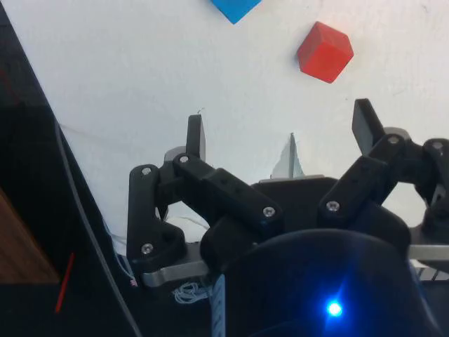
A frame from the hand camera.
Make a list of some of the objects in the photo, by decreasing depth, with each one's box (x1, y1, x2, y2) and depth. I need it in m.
1. thin red stick: [55, 252, 75, 314], 1.205 m
2. brown wooden panel: [0, 188, 60, 284], 1.088 m
3. coiled white cable: [173, 282, 212, 304], 1.056 m
4. red cube: [297, 22, 354, 83], 0.534 m

